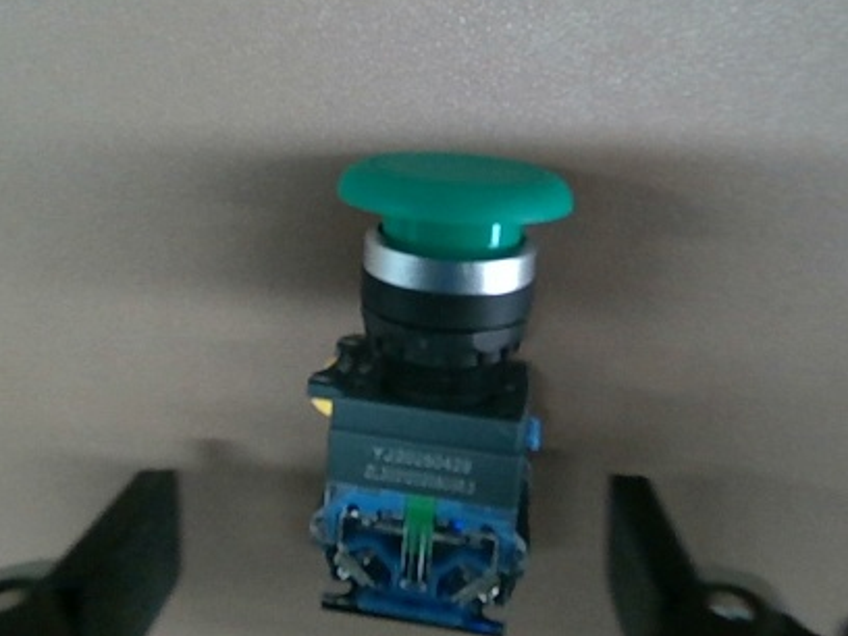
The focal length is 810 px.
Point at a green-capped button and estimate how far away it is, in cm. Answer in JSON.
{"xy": [441, 204], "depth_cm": 12.8}
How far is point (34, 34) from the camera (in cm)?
15.8
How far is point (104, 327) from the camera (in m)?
0.17
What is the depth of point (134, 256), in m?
0.16
